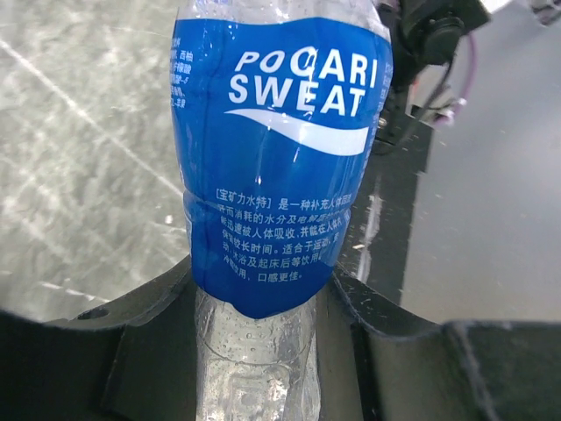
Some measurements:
### Under 18 cm from the camera, the bottle at (280, 158)?
Yes.

### Which of the two, the spot at pixel (472, 196) or the spot at pixel (26, 85), is further from the camera?
The spot at pixel (472, 196).

### Depth reading at the spot at pixel (159, 139), in cm?
Roughly 33.8 cm.

### Which one is more distant from the lens: the spot at pixel (251, 185) or the spot at pixel (390, 237)?
The spot at pixel (390, 237).

### The spot at pixel (124, 92) further away than the spot at pixel (509, 240)?
No.

### Straight-line distance, the bottle at (280, 158) to the spot at pixel (509, 240), in cm?
Roughly 46.1 cm.

